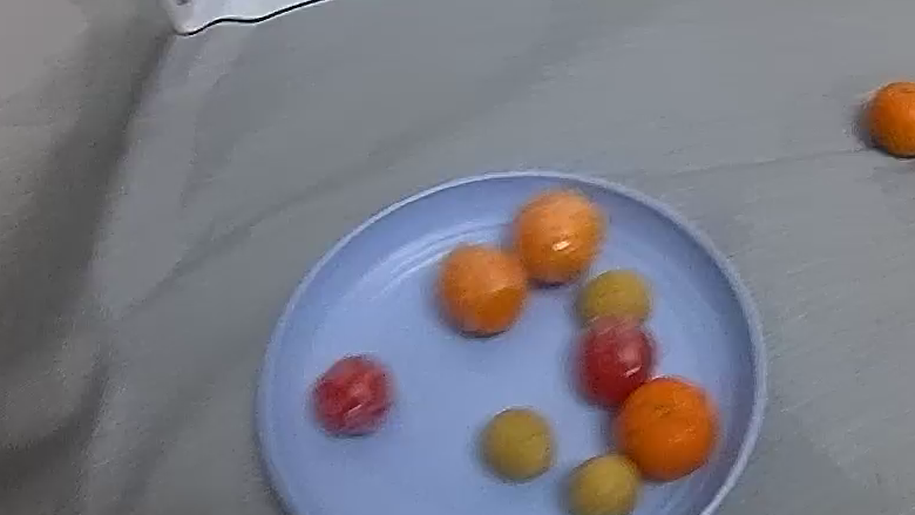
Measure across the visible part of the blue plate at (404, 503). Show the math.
Physical span ~ 20.0 cm
Edge pixels: (258, 391), (764, 391)
Span in pixels = 764 - 258 = 506 px
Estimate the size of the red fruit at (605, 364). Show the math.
Physical span ~ 3.4 cm
Edge pixels: (580, 390), (642, 329)
Span in pixels = sqrt((642 - 580)**2 + (390 - 329)**2) = 87 px
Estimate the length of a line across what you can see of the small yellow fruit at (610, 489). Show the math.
Physical span ~ 2.6 cm
Edge pixels: (567, 489), (638, 489)
Span in pixels = 638 - 567 = 71 px
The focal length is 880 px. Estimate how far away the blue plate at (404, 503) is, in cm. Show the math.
Depth = focal length * physical span / span in pixels = 880 * 20.0 / 506 = 34.8 cm
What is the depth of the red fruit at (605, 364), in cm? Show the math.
Depth = focal length * physical span / span in pixels = 880 * 3.4 / 87 = 34.4 cm
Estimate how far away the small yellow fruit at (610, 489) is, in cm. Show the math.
Depth = focal length * physical span / span in pixels = 880 * 2.6 / 71 = 32.2 cm
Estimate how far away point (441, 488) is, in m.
0.337
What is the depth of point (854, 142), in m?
0.403
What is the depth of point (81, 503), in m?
0.347
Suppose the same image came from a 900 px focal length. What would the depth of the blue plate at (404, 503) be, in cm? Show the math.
Depth = focal length * physical span / span in pixels = 900 * 20.0 / 506 = 35.6 cm
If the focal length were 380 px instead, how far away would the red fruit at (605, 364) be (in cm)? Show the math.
Depth = focal length * physical span / span in pixels = 380 * 3.4 / 87 = 14.9 cm
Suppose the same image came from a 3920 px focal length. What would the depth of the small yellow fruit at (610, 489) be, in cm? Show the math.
Depth = focal length * physical span / span in pixels = 3920 * 2.6 / 71 = 143.5 cm
